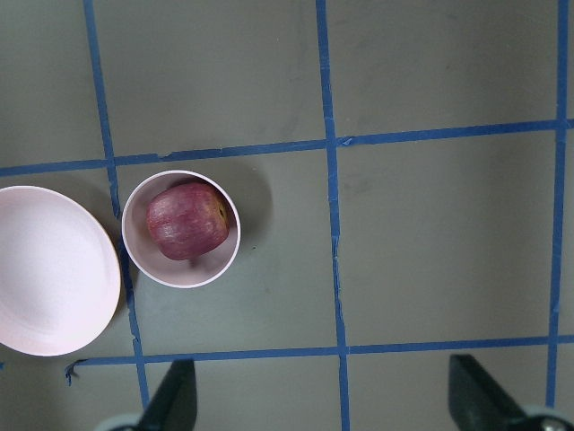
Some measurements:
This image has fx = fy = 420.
Counting only the direction the gripper points, the apple is ahead of the jaw tips by 24.0 centimeters.
Measured at the fingertips, my distance to the bowl near (186, 274) is 30.5 centimeters.
For a straight-on approach to the apple, shift the end effector 11.2 centimeters left and 3.2 centimeters up.
